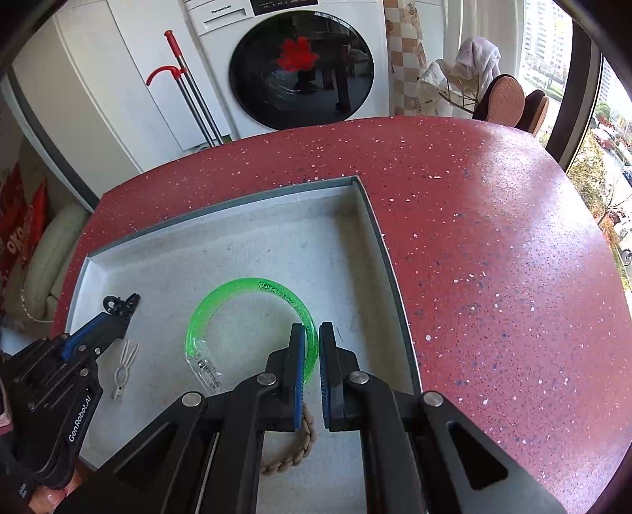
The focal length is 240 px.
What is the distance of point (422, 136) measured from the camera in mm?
228

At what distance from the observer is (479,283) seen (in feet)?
0.462

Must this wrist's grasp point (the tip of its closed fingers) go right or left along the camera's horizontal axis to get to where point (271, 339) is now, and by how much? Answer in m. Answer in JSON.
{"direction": "left", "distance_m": 0.025}

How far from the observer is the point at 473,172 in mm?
190

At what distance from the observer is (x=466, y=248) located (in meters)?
0.155

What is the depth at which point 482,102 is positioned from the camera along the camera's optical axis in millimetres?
367

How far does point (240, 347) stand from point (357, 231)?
4.46 inches

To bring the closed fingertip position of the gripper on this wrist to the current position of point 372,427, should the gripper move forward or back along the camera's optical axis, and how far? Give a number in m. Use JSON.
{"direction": "back", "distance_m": 0.075}

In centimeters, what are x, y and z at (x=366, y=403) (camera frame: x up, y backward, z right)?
(-4.0, -6.5, 1.7)

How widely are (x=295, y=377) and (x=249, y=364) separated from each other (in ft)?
0.236

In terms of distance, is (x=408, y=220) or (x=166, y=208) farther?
(x=166, y=208)

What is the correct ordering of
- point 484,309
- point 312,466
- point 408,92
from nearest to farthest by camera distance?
point 312,466
point 484,309
point 408,92

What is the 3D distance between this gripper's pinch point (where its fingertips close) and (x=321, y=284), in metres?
0.041

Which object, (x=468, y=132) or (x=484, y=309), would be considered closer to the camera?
(x=484, y=309)

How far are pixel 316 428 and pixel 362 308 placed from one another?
0.077m

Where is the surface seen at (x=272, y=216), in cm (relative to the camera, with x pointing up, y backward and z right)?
(4.1, -18.2, -2.8)

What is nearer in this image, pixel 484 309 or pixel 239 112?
pixel 484 309

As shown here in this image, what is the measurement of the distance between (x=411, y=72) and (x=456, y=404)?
1034mm

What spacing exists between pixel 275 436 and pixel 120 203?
38.7 cm

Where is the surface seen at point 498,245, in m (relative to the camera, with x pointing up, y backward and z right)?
(0.020, -0.150, 0.151)

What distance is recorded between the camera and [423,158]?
20.9 cm

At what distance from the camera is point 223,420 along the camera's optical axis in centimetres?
6.2

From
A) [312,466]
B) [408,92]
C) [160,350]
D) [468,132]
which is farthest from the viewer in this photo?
[408,92]

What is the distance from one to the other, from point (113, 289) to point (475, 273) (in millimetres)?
332

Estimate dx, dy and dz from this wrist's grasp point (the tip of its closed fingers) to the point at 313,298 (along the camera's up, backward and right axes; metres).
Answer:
(0.018, -0.025, 0.001)

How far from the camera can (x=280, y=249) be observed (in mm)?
178

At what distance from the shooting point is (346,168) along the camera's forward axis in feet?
0.707
